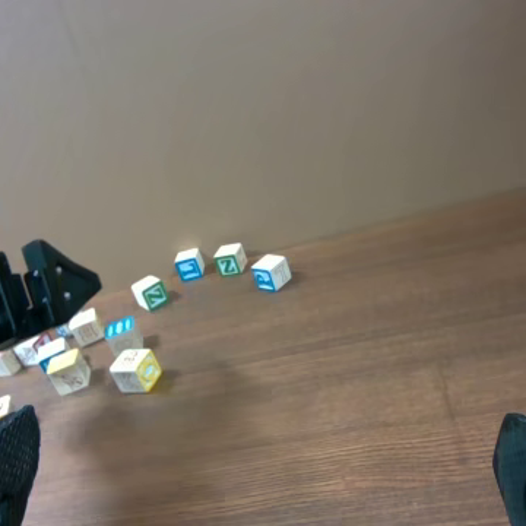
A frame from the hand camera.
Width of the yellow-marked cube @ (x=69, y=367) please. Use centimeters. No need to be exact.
About 4 centimetres
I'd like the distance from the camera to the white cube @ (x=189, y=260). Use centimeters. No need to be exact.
About 62 centimetres
